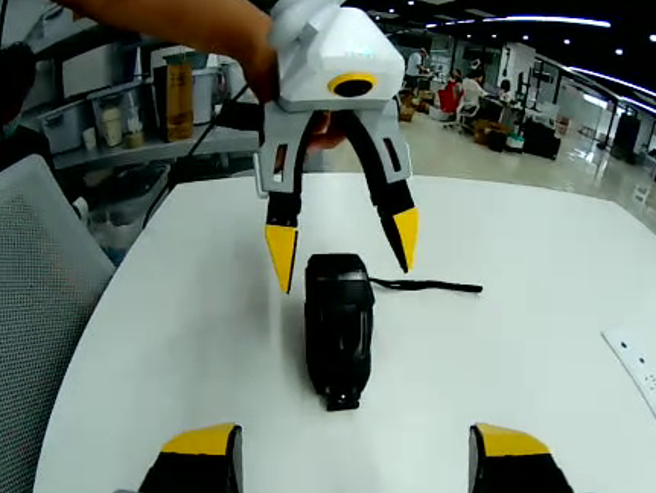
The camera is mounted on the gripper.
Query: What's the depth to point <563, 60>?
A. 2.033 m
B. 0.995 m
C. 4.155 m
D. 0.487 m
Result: C
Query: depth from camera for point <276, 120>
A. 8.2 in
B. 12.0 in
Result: A
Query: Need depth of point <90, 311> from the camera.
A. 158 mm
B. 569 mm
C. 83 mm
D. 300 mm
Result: D
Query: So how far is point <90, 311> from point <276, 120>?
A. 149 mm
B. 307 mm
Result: B
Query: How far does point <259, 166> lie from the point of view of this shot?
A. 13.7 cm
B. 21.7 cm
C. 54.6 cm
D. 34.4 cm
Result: B
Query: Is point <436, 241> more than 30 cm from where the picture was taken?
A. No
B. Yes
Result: B
